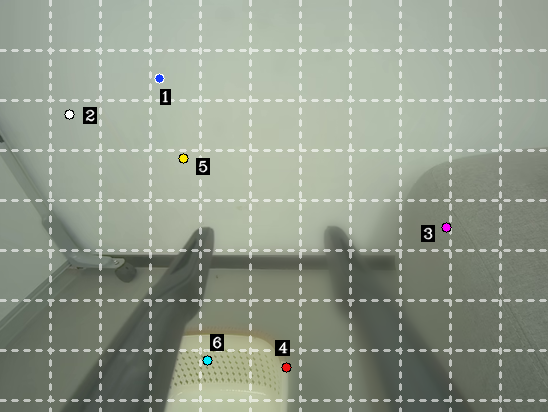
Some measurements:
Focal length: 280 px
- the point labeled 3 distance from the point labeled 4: 11.6 in
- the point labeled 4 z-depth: 15.8 in
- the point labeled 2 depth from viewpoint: 27.3 in
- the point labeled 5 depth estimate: 27.0 in
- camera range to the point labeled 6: 20.3 in
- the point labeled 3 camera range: 14.3 in
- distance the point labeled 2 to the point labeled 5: 11.5 in
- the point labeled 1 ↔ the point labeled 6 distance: 22.2 in
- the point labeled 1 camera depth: 23.6 in
